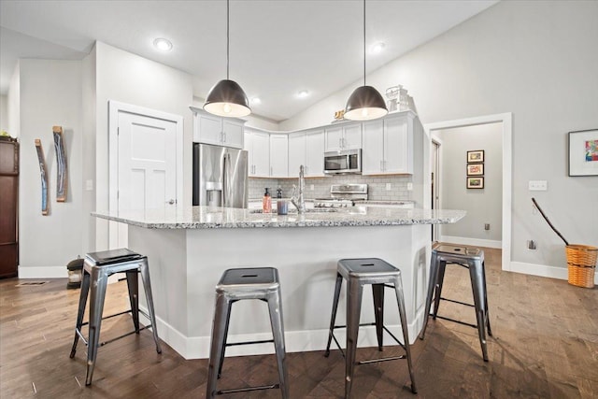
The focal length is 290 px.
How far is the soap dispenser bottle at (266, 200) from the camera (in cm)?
221.9
